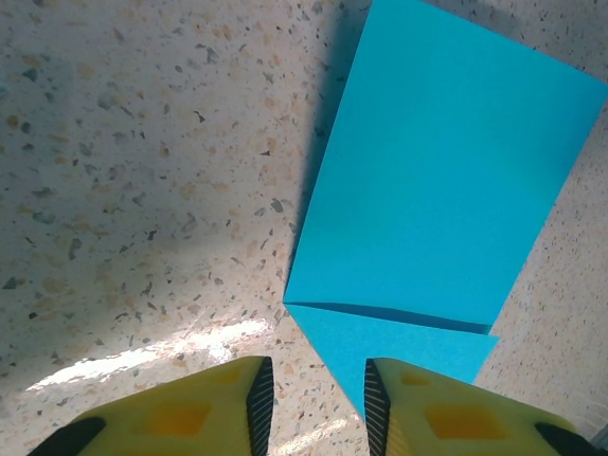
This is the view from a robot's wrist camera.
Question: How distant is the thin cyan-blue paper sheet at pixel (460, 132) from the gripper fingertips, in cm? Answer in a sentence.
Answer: Measured from the fingertips, the thin cyan-blue paper sheet at pixel (460, 132) is 9 cm away.

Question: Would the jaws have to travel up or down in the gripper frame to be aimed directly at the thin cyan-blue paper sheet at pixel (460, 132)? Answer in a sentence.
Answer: To aim directly at the thin cyan-blue paper sheet at pixel (460, 132), the end effector must shift, in its own frame, up.

